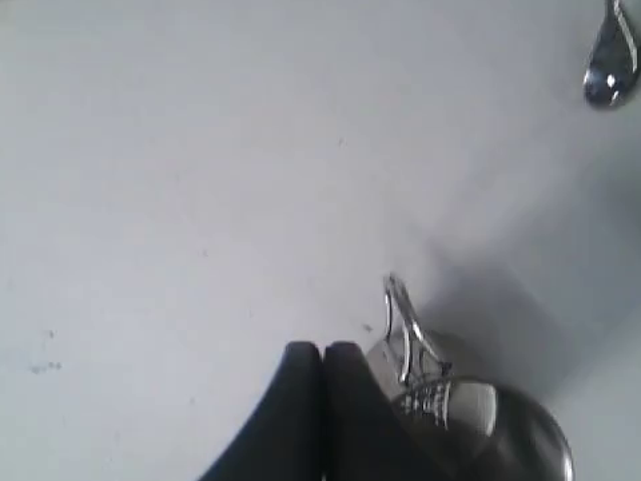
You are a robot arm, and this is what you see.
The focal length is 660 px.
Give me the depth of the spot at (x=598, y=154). It's about 12.4 inches away.
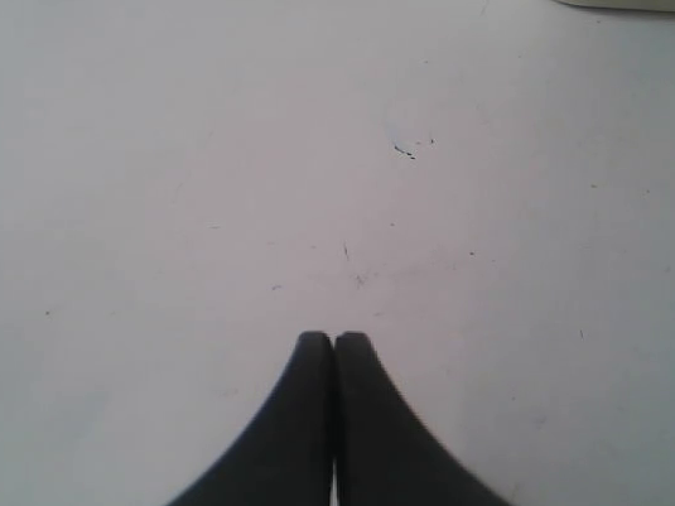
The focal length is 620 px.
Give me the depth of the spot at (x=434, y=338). It's about 9.7 inches away.
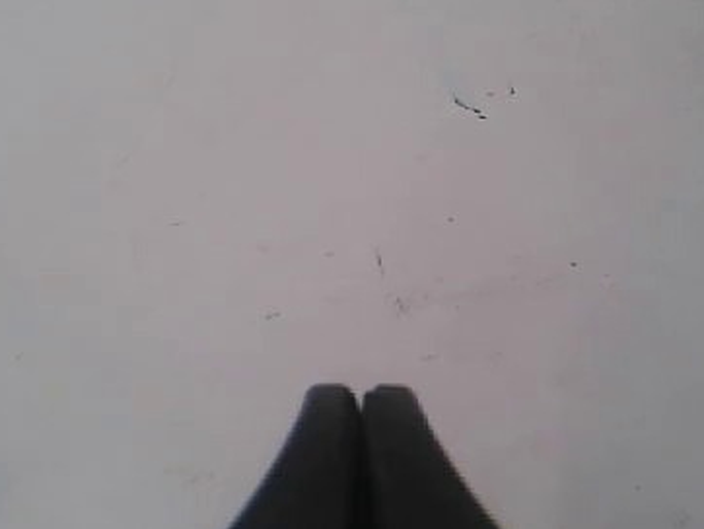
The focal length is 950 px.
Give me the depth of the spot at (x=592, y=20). It's about 13.2 inches away.
